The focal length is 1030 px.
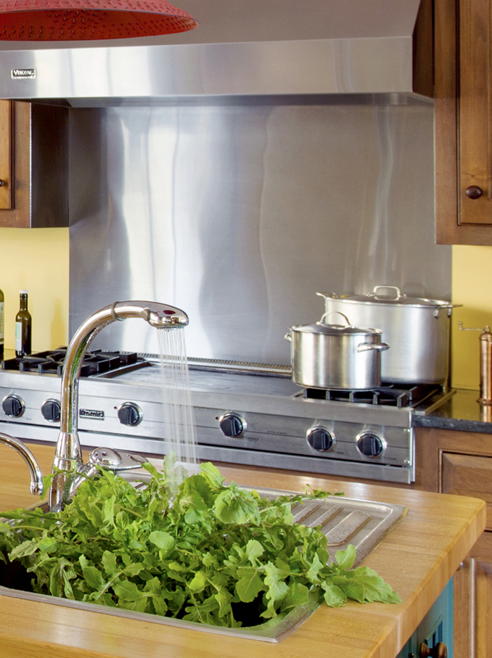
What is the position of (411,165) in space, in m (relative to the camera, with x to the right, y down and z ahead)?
(0.52, -0.52, 3.23)

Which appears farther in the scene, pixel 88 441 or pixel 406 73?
pixel 88 441

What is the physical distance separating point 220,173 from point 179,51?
0.65 m

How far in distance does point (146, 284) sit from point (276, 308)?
50cm

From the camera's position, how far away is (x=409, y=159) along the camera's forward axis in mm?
3232

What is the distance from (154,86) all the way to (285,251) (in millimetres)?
760

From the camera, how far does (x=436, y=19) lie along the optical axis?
9.41ft

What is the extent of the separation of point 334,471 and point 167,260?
3.63ft

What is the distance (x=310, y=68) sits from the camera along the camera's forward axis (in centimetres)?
275

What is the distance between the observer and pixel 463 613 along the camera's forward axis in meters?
2.77

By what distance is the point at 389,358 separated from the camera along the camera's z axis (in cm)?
305

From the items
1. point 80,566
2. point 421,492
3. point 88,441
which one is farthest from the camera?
point 88,441

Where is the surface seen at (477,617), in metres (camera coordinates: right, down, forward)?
(0.62, 0.77, 2.78)

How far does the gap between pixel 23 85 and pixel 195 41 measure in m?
0.59

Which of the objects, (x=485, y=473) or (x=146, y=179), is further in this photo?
(x=146, y=179)

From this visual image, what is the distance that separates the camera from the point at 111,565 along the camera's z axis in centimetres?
138

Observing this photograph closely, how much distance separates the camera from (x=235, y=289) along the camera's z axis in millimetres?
3491

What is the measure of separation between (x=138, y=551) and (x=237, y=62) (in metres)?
1.76

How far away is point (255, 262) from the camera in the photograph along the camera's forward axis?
136 inches

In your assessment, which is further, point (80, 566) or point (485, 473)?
point (485, 473)

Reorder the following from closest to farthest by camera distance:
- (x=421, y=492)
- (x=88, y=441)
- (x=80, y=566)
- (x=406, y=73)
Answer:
(x=80, y=566) < (x=421, y=492) < (x=406, y=73) < (x=88, y=441)

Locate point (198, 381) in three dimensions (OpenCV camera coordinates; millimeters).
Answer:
(-150, 166, 3231)

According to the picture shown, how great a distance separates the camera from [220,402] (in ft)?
9.63
